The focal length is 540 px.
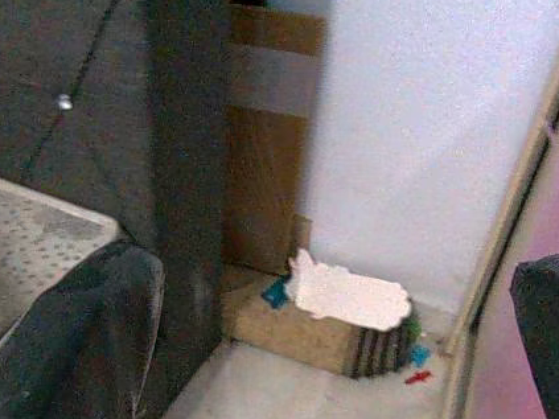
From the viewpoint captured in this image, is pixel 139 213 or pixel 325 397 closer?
pixel 139 213

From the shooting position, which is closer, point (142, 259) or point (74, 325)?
point (74, 325)

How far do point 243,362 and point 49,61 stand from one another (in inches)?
24.99

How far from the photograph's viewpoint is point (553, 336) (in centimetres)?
8.6

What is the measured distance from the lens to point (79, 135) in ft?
2.365

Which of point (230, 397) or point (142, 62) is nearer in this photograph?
point (142, 62)

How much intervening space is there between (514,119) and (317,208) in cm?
41.8

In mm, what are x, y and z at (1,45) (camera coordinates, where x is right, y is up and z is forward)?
(-350, 205, 704)

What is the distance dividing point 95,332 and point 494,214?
1.015 metres

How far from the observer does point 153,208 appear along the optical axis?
735 millimetres

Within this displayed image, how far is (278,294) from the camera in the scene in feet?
3.594

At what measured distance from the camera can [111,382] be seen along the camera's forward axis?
0.238 ft

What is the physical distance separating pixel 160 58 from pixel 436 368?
0.791m

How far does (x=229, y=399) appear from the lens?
0.965 meters

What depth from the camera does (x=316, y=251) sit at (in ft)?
3.899

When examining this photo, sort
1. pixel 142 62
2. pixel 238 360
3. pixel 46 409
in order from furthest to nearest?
pixel 238 360, pixel 142 62, pixel 46 409

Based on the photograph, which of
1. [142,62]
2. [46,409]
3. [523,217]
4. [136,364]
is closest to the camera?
[46,409]

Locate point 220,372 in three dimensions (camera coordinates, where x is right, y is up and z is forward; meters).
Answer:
(-0.114, -0.313, 1.016)

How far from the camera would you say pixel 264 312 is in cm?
106.6

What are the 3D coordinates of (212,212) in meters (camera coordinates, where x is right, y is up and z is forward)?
(-0.110, -0.006, 0.887)

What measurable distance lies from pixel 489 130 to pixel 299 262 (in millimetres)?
462

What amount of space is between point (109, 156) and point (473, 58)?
1.963 feet

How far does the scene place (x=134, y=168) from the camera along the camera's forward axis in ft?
2.331
